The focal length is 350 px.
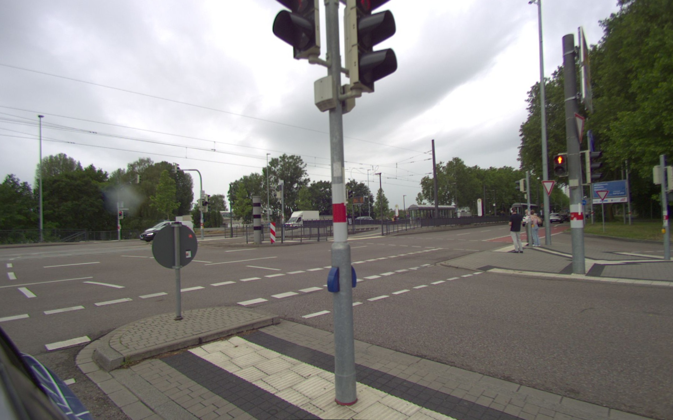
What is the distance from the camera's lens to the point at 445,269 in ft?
32.9

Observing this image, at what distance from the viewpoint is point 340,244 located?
20.0m

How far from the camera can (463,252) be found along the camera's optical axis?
1472 cm

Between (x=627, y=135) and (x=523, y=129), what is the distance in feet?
71.1

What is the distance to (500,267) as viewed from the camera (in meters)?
10.4

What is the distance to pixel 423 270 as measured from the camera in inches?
390

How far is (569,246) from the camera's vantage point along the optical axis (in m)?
16.5

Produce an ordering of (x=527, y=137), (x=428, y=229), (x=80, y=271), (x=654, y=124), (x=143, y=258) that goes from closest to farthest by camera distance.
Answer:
(x=80, y=271), (x=143, y=258), (x=654, y=124), (x=428, y=229), (x=527, y=137)

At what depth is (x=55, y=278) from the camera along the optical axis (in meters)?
9.07

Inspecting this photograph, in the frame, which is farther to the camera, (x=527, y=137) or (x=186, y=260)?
(x=527, y=137)

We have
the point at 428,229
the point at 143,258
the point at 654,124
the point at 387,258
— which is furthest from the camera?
the point at 428,229

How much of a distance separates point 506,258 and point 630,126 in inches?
603

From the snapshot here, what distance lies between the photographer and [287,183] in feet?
250

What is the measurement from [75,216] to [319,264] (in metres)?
63.9

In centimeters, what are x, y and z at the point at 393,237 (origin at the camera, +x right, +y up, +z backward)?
(462, -206, -2599)

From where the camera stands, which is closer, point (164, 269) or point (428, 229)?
point (164, 269)

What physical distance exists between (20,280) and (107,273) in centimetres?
187

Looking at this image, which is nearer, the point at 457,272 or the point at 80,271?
the point at 457,272

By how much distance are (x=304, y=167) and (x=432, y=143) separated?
45.6 meters

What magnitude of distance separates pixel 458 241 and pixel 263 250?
11.9 metres

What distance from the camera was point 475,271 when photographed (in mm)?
9866

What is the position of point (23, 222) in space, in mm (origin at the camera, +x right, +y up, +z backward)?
(-45442, -2006, -51606)

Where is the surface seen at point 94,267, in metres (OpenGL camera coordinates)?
(-7.57, -1.82, -11.18)
